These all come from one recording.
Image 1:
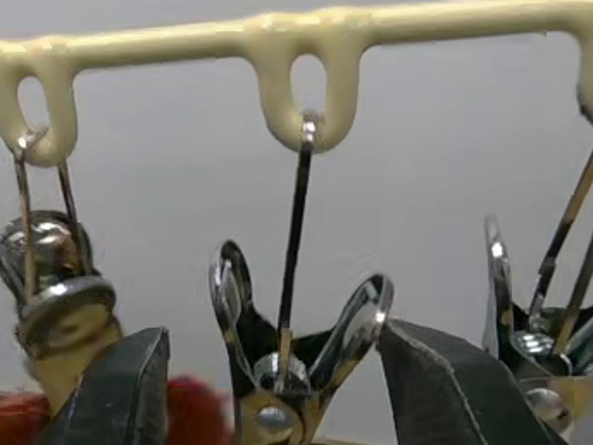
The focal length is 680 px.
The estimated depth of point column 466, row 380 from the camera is 8.0 centimeters.
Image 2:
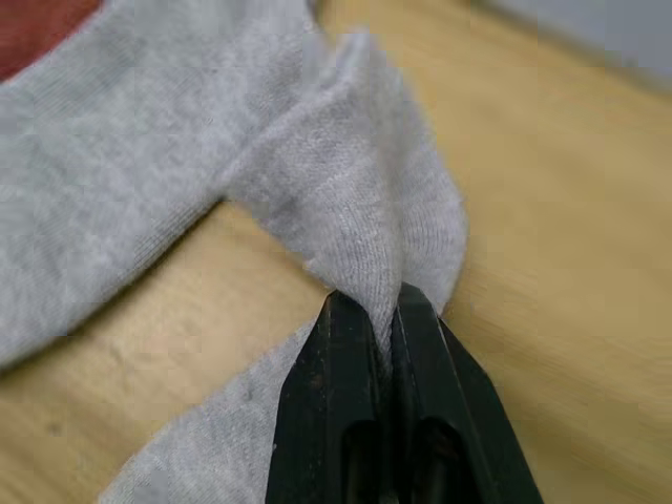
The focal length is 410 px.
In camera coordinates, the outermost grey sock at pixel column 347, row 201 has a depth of 8.1 centimeters.
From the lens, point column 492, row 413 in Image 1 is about 7.5 centimeters away.
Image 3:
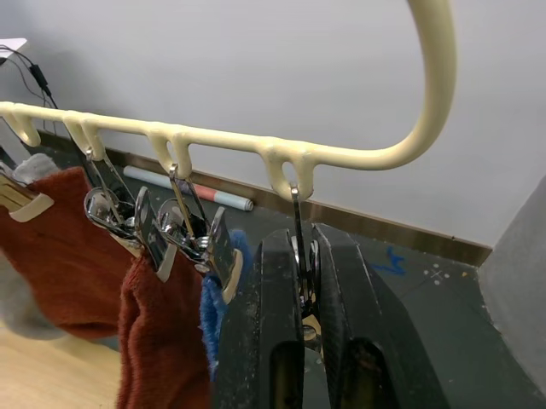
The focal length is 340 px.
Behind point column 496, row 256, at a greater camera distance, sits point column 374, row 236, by 19.2 centimeters.
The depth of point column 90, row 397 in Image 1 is 7.5 centimeters.
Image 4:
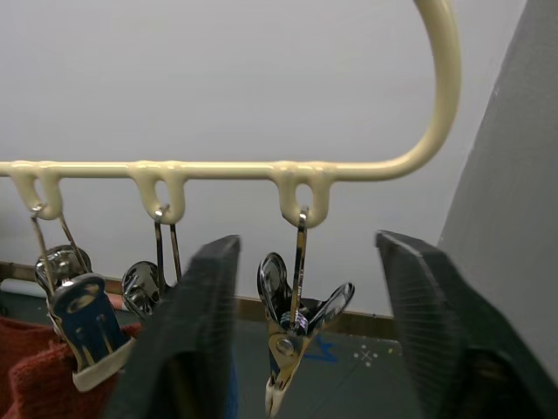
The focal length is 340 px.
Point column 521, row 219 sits 59.8 centimeters from the camera.
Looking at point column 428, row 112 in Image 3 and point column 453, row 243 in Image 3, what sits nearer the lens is point column 428, row 112 in Image 3.
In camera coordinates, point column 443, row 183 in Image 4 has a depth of 80.0 centimeters.
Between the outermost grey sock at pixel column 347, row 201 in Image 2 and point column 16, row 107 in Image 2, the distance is 10.1 centimeters.
